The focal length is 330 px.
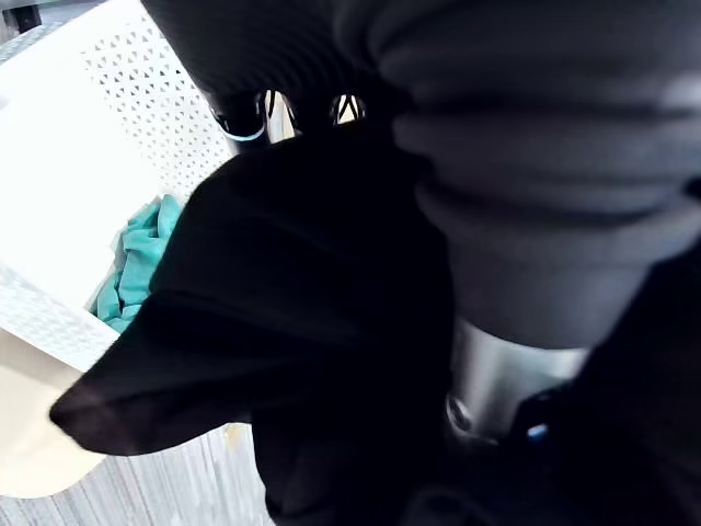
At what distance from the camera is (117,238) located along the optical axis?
32.9 cm

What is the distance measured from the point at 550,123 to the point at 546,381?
0.046 metres

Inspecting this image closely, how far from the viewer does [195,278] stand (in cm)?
8.2

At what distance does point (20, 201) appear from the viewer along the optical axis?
9.97 inches

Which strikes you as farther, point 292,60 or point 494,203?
point 292,60

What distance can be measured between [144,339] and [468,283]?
0.076m

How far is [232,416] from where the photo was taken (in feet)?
0.274

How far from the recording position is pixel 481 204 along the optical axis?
53 mm

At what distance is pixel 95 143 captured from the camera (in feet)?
1.004

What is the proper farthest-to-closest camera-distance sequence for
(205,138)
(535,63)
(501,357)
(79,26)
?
(205,138) > (79,26) > (501,357) > (535,63)

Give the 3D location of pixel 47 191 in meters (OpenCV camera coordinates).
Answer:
(-0.259, -0.069, 0.272)

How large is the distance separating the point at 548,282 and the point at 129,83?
1.237 ft

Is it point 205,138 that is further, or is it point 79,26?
point 205,138

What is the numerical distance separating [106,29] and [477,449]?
374 millimetres

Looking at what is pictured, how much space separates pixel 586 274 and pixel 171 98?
371mm

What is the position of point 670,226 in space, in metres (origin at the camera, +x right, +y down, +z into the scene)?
(0.047, -0.007, 0.048)

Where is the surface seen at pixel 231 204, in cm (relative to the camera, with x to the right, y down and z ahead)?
(-3.3, -1.8, 8.5)

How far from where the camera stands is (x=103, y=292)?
289mm

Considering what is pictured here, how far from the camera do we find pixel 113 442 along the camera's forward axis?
70 millimetres

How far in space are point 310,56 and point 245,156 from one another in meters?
0.031

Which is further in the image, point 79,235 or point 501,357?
point 79,235

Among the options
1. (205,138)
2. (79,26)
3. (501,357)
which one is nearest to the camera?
(501,357)

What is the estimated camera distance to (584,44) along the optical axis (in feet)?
0.129
